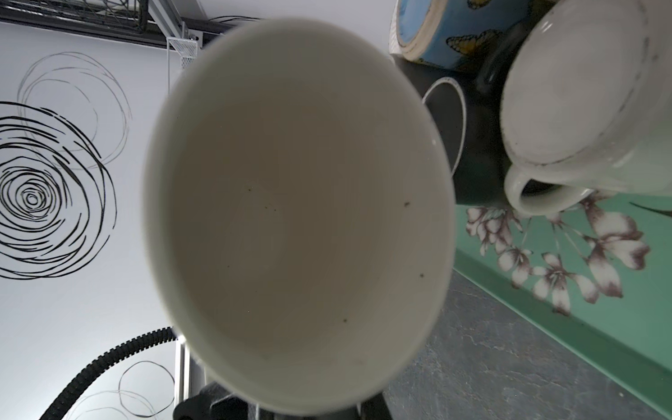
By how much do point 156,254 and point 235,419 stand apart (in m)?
0.12

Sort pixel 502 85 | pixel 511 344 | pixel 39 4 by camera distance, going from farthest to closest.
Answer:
pixel 39 4 → pixel 511 344 → pixel 502 85

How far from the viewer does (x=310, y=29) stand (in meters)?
0.08

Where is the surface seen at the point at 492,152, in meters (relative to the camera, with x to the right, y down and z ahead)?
(0.096, -0.033, 0.189)

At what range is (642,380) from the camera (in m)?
0.15

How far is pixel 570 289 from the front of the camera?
20.7 cm

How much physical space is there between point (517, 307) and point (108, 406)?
2.654 ft

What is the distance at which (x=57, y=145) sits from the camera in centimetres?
59.2

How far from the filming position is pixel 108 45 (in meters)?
0.60

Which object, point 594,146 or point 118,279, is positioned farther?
point 118,279

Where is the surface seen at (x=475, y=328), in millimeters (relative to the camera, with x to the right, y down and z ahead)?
(143, 114, 302)

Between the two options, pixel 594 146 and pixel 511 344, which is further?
pixel 511 344

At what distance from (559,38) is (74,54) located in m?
0.77

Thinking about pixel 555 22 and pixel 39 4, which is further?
pixel 39 4

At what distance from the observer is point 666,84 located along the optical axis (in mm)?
106

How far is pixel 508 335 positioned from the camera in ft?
0.86

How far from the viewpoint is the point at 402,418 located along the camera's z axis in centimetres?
43.9

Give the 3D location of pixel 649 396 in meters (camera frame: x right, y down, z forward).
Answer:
(0.160, 0.089, 0.147)

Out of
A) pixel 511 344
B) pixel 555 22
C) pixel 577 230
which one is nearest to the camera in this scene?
pixel 555 22

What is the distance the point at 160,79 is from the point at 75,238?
34.3 cm

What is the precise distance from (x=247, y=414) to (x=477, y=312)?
0.821ft

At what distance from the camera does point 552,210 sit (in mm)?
205

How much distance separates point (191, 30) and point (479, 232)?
60.5cm
